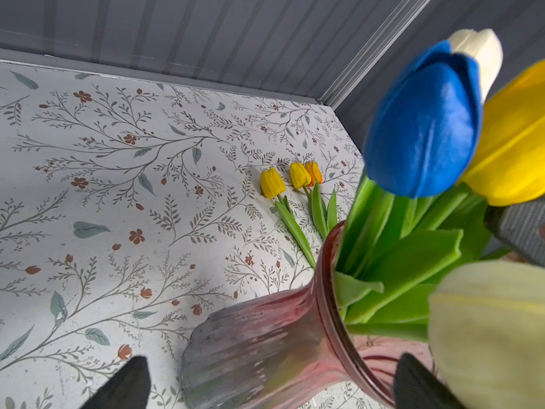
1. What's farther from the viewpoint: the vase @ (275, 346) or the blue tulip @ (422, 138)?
vase
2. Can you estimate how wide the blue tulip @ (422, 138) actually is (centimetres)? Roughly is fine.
3
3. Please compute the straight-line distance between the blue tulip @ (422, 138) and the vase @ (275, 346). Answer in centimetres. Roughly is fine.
16
